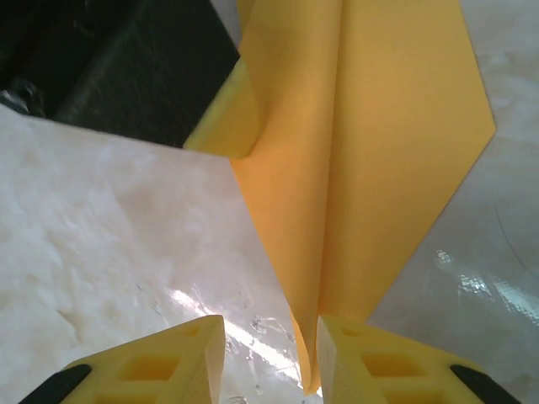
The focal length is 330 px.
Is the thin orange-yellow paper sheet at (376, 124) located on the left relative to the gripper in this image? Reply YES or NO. NO
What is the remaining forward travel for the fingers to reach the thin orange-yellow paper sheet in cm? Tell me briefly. 7.3 cm or so.
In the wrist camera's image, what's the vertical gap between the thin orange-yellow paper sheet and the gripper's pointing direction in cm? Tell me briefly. About 4.3 cm up.
